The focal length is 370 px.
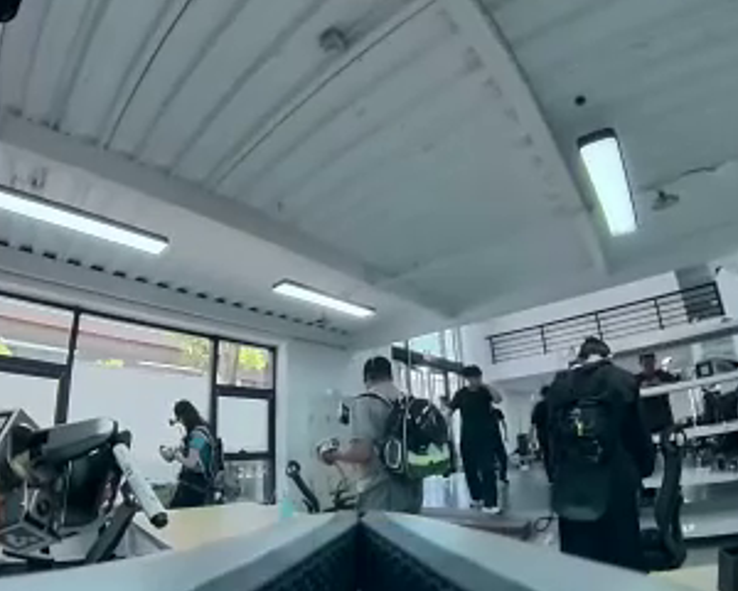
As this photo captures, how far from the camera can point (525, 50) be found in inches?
59.96

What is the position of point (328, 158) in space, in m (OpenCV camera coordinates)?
(-0.241, -0.825, 2.182)

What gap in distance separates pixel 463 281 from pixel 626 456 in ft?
9.004

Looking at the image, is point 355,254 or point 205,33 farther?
point 355,254

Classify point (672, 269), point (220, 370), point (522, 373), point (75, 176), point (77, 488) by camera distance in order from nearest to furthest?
point (77, 488) < point (75, 176) < point (672, 269) < point (220, 370) < point (522, 373)

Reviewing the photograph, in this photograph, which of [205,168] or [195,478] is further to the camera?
[195,478]

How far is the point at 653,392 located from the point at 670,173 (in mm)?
1765

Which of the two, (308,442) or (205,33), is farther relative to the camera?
(308,442)

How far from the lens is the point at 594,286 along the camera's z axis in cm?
369.1

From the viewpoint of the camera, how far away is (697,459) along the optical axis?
9.598ft

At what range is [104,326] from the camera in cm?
343.7

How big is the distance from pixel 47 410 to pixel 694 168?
5890 mm

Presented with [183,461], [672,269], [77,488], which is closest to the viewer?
[77,488]

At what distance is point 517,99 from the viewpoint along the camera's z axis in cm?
157.4

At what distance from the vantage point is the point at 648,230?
2976 mm

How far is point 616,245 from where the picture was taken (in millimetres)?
3243

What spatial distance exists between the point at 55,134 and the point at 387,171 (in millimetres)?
1971

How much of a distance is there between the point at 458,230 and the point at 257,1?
2198 mm

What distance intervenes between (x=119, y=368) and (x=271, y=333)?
191.9cm

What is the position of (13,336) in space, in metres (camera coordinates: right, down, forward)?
(-3.478, 0.330, 2.785)

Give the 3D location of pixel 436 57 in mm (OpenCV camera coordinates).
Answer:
(313, -1102, 1574)

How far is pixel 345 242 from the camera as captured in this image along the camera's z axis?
311.2cm

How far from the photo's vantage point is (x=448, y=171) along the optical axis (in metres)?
2.334
